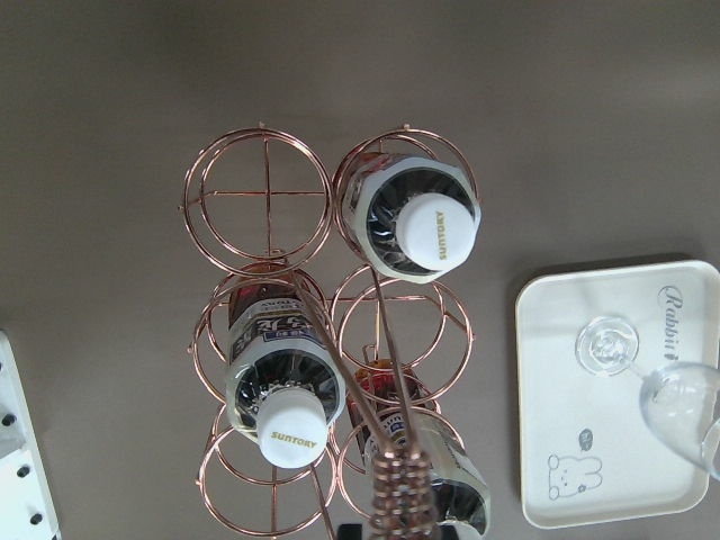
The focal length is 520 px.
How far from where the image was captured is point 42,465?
22.22 inches

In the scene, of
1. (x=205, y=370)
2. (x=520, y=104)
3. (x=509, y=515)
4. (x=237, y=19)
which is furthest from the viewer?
(x=509, y=515)

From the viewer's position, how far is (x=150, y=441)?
0.57 metres

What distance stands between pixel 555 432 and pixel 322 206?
363mm

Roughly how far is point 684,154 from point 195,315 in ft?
1.71

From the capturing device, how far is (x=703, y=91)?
1.675ft

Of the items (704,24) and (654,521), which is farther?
(654,521)

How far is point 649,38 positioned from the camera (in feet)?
1.63

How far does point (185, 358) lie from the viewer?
54.6 centimetres

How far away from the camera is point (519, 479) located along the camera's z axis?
604mm

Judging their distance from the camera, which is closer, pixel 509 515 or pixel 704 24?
pixel 704 24

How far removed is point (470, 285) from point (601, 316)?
5.77 inches

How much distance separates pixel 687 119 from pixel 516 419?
355 millimetres

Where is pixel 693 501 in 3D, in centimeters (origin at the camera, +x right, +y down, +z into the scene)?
(39.6, 27.1, 61.8)

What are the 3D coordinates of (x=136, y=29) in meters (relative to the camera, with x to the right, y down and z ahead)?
(-0.201, -0.219, 0.470)

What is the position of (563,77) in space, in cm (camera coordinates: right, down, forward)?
(19.4, -18.8, 50.0)

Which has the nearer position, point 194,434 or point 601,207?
point 601,207

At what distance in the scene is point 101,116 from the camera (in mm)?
485

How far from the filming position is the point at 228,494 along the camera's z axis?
1.929 ft

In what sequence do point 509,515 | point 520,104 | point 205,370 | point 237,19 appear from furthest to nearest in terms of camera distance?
point 509,515 > point 205,370 > point 520,104 > point 237,19

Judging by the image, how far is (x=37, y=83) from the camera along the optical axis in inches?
18.71

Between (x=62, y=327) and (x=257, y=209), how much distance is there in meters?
0.23

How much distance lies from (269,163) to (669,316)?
1.481 ft
